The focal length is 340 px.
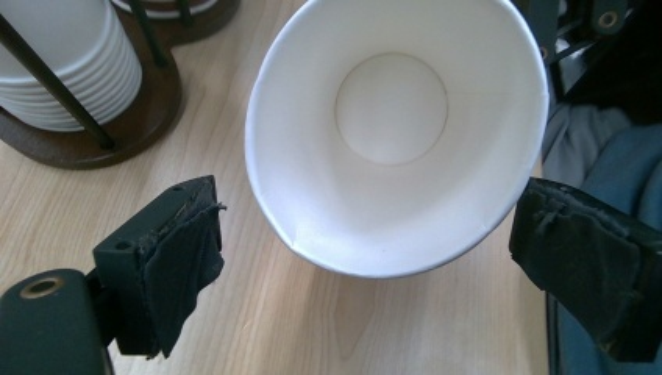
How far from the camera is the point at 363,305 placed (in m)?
0.200

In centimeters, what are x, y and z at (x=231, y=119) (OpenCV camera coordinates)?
(-6.7, -4.6, 22.8)

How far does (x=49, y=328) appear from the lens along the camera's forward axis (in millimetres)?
51

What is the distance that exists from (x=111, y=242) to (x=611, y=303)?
95 mm

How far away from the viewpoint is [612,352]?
0.210 ft

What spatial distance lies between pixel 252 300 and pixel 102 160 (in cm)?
11.9

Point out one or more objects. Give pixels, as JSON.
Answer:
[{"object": "cup", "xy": [389, 117]}]

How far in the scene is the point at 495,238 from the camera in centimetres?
23.1

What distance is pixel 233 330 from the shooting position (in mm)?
184

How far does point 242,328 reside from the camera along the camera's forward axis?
0.185 metres

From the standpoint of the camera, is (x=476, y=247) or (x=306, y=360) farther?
(x=476, y=247)

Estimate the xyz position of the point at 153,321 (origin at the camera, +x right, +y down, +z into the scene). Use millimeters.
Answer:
(-34, 25, 64)

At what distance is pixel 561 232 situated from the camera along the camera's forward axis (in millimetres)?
76

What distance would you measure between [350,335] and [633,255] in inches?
6.18

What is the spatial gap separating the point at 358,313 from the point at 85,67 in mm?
193

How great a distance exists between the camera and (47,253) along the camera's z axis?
18.1cm

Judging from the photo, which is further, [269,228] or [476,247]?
[476,247]

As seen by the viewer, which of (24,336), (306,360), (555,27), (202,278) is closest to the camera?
(24,336)
